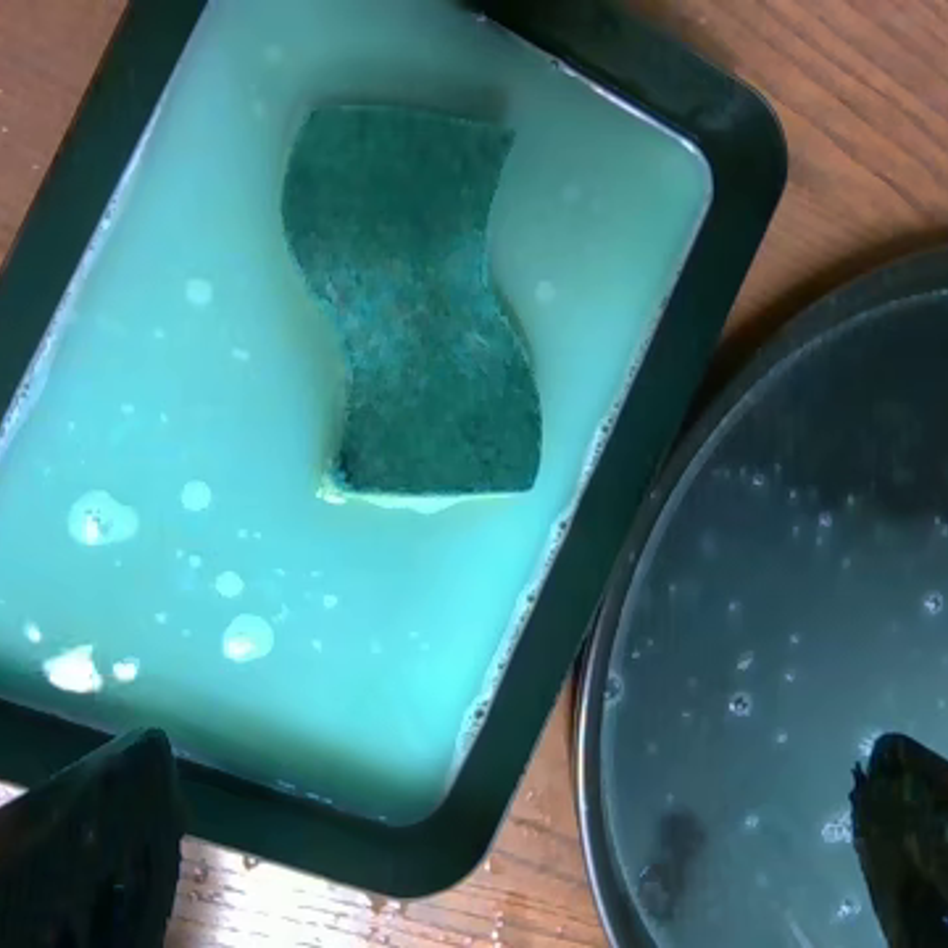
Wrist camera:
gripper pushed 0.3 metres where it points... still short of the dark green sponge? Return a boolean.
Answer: false
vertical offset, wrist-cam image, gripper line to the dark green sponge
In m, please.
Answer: 0.008 metres up
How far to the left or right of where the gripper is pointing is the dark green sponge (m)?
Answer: 0.031 metres left
